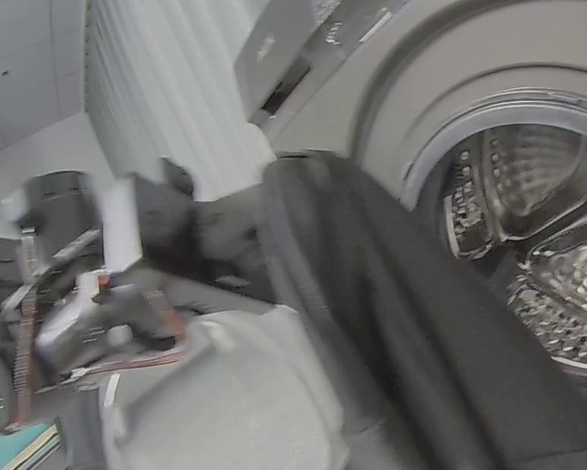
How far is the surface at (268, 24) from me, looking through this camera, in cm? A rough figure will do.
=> 43 centimeters
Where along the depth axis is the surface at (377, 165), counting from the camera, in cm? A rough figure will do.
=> 40 centimeters
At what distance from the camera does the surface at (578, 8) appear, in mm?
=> 183 millimeters
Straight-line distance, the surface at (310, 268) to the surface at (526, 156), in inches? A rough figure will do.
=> 21 inches
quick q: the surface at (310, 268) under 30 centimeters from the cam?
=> yep
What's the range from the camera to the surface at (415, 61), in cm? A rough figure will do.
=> 31 centimeters
